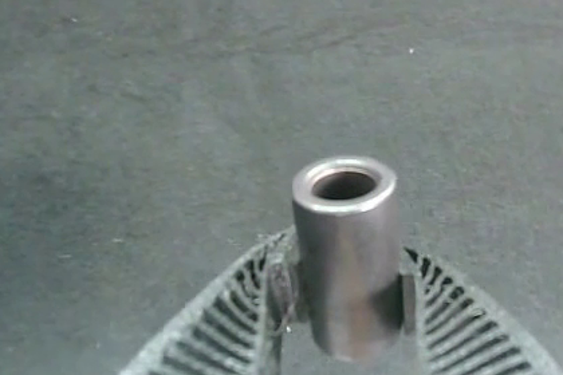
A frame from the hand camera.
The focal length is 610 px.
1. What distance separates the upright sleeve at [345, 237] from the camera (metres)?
0.111
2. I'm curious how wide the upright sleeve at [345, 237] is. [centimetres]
2.0
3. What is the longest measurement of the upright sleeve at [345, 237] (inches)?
1.7
